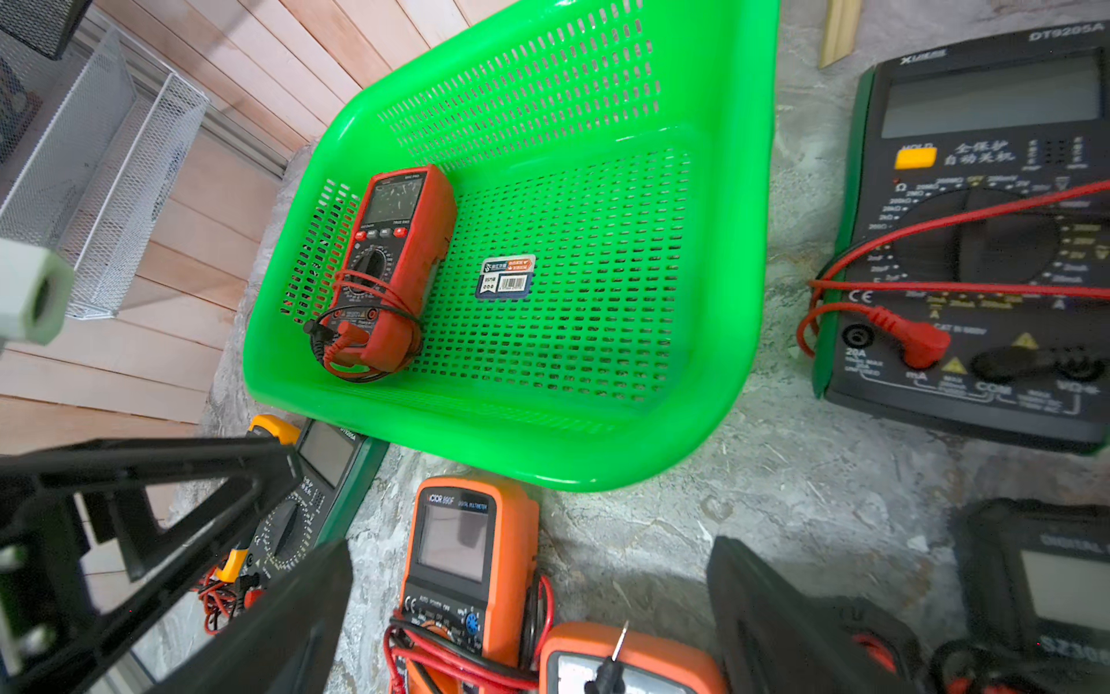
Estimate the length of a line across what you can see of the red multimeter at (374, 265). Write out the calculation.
True size ~ 8.1 cm
Edges: (346, 253), (428, 289)
Size in pixels = sqrt((428 - 346)**2 + (289 - 253)**2) = 90 px
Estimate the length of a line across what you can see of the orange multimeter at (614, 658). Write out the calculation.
True size ~ 7.6 cm
Edges: (540, 658), (712, 658)
Size in pixels = 712 - 540 = 172 px
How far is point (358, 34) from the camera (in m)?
0.51
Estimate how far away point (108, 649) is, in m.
0.10
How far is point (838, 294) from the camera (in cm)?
16.9
